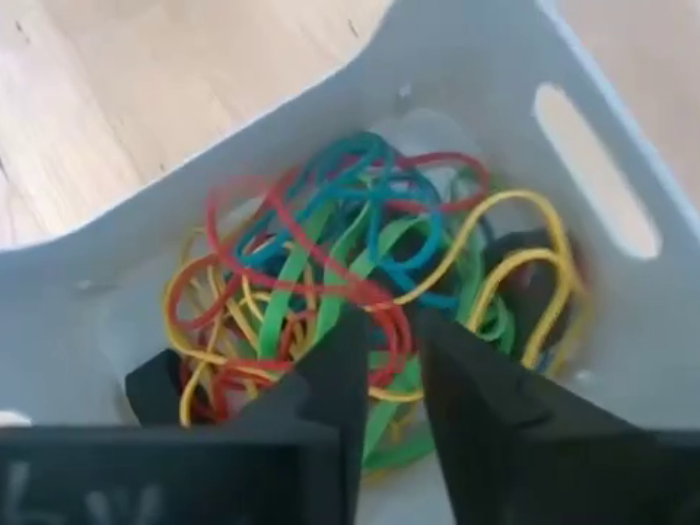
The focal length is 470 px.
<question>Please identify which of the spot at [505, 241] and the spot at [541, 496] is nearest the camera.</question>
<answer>spot at [541, 496]</answer>
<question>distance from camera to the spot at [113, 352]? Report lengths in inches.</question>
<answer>7.6</answer>
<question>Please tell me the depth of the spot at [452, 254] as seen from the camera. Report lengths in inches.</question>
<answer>5.8</answer>
